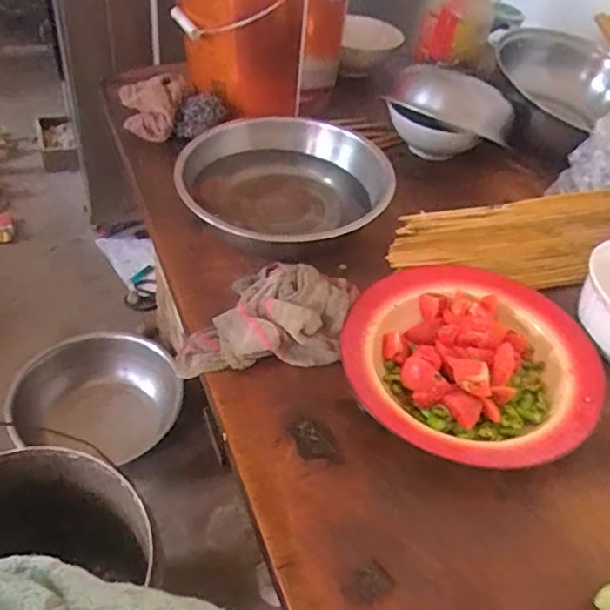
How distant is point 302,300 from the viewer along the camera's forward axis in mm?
567

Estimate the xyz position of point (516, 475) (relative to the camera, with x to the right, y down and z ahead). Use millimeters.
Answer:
(173, 140, 490)

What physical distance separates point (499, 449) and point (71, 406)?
99.6 cm

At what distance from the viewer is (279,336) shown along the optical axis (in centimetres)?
54.5

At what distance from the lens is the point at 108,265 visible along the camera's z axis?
1398 millimetres

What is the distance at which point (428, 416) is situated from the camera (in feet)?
1.703

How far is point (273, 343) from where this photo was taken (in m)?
0.547

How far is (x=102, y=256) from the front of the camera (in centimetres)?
143.5

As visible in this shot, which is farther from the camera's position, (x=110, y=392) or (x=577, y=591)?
(x=110, y=392)

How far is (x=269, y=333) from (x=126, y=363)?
0.740 m

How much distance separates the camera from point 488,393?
20.18 inches

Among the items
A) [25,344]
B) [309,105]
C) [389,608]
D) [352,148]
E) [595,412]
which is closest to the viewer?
[389,608]

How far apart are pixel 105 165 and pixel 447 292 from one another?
0.971m

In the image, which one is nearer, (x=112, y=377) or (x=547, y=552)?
(x=547, y=552)

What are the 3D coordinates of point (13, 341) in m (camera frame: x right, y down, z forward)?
(-0.587, 0.074, 1.198)

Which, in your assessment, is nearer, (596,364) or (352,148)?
(596,364)

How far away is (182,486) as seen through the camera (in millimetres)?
1138

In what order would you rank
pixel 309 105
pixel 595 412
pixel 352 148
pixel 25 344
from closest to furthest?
pixel 595 412 < pixel 352 148 < pixel 309 105 < pixel 25 344

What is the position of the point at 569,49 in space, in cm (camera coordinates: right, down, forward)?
(37.8, -36.6, 86.2)

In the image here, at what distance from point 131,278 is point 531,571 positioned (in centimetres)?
115.1

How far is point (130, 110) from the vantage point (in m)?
0.849

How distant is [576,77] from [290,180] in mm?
492

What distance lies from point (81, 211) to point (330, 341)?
3.466ft
